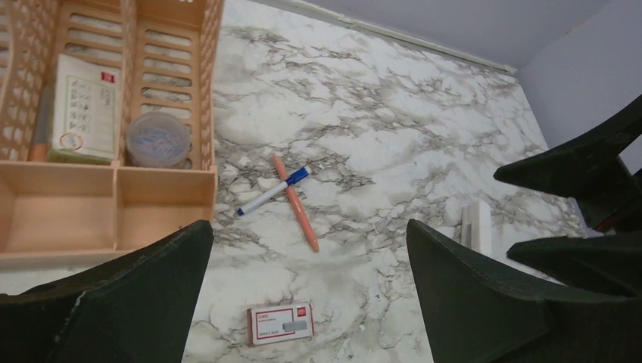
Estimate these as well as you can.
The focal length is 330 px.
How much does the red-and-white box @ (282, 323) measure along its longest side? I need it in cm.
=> 7.1 cm.
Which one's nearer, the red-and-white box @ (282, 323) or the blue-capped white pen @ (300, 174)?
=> The red-and-white box.
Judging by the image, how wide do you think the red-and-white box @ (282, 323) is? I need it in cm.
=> 3.5 cm.
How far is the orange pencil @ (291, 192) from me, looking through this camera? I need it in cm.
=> 42.9 cm.
